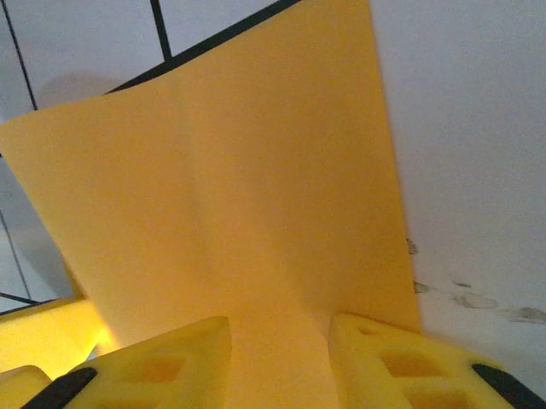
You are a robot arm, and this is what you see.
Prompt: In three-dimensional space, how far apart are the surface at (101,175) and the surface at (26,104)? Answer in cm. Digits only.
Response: 6.9

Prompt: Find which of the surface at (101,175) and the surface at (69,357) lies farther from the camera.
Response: surface at (69,357)

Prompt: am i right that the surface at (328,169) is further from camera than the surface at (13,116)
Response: No

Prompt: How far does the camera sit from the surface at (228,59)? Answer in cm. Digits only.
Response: 9.0

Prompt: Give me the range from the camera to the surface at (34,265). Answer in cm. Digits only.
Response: 21.5

